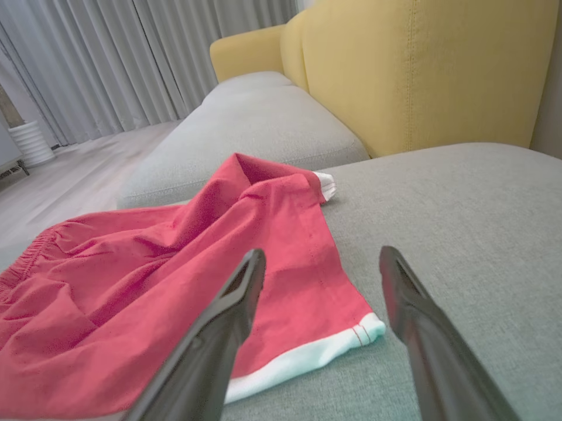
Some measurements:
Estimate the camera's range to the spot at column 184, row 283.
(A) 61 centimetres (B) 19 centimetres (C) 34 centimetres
(B)
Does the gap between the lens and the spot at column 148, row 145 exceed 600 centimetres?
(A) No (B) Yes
(A)
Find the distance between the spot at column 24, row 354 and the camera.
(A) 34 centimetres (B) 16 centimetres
(B)
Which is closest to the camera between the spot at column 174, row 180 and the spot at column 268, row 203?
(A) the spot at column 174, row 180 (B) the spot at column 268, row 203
(B)
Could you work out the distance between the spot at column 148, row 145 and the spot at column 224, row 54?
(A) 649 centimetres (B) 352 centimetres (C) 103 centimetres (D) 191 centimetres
(C)
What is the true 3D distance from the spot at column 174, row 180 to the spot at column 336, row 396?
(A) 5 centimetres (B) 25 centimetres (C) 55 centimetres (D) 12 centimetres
(C)
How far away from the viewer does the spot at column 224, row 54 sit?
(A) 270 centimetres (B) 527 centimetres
(A)
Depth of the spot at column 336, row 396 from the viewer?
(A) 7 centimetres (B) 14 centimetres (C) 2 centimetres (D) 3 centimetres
(B)
